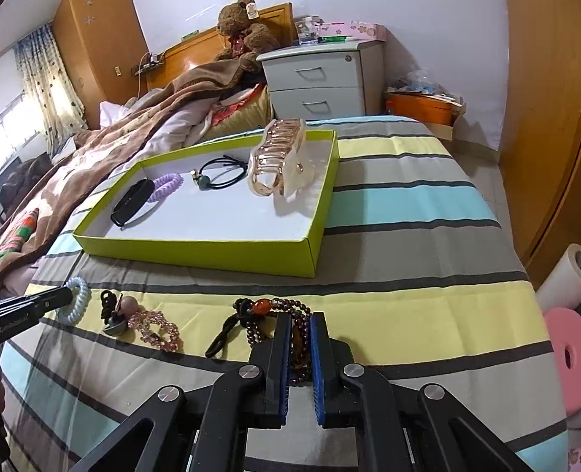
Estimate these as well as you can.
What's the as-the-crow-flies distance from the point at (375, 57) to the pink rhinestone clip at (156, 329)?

Estimated: 45.5 inches.

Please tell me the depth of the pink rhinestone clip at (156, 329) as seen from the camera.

I'd say 6.0 inches.

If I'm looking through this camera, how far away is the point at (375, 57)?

Its depth is about 33.4 inches.

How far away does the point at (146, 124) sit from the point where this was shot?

I'd say 34.1 inches.

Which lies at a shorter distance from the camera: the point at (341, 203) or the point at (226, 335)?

The point at (226, 335), it seems.

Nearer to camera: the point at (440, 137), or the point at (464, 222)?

The point at (464, 222) is closer.

